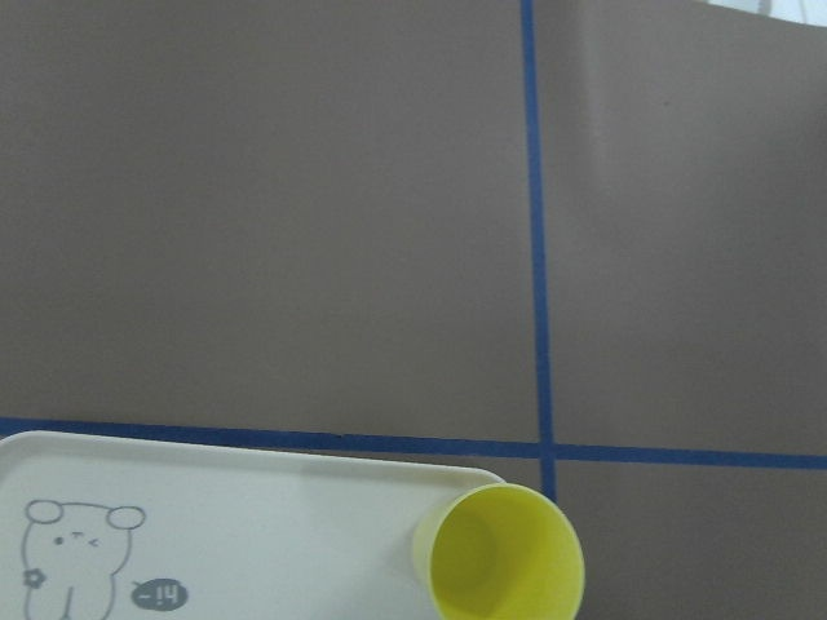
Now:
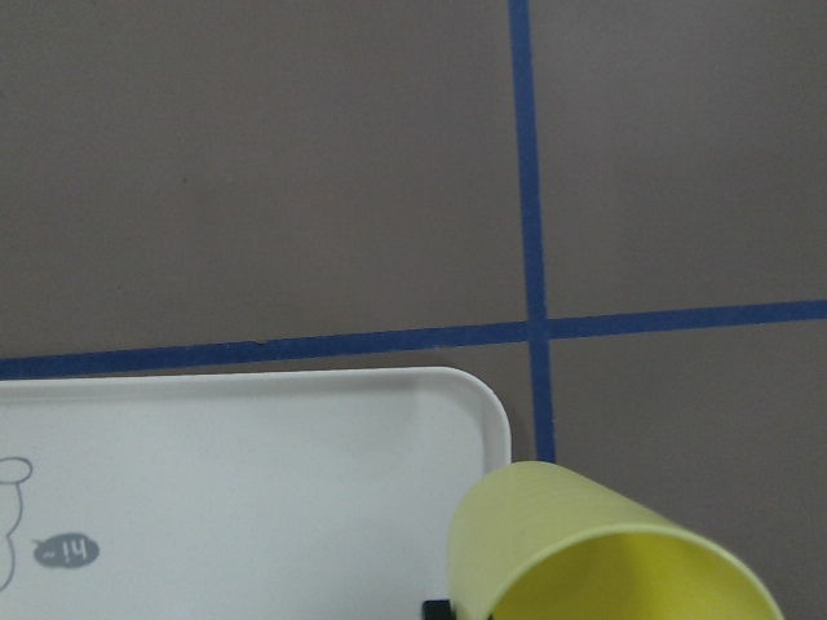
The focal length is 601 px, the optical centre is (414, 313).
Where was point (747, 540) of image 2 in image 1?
out of view
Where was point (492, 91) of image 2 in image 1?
[522, 275]
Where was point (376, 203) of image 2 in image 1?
[436, 342]
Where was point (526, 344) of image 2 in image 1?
[538, 460]
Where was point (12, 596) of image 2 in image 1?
out of view
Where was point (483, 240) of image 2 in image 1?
[510, 378]
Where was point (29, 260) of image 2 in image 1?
[174, 350]
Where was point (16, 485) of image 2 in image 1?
[128, 530]
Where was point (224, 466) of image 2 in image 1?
[299, 533]
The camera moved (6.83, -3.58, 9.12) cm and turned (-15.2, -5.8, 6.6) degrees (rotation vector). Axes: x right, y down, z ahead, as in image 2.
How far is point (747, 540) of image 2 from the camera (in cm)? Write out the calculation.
In image 1: out of view, so can't triangulate
Depth ≈ 30.4 cm
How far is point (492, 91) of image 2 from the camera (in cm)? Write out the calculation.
In image 1: (522, 275)
Lens distortion: small
Without the rotation = (522, 275) rotated by (15.2, 5.8, -6.6) degrees = (579, 88)
Shift in x = 579 − 492 = 87 px
Pixels from centre = 579 − 414 = 165 px
Depth = (focal length × move right − pixels from centre × move ahead) / shift = (601 × 6.83 − 165 × 9.12) / 87 = (4104.83 − 1504.8) / 87 = 2600.03 / 87 = 29.9 cm
